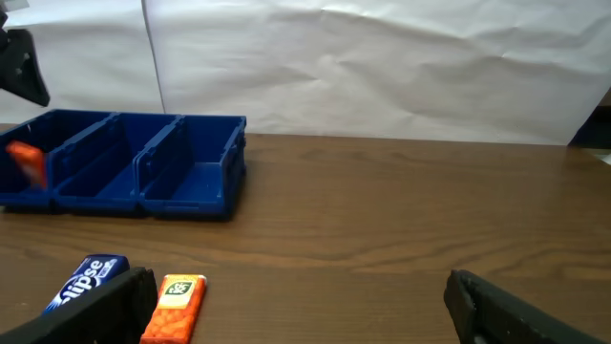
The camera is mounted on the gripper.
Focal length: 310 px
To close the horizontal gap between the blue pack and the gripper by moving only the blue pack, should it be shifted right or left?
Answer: right
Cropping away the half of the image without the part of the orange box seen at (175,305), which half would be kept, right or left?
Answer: left
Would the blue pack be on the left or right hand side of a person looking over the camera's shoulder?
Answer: left
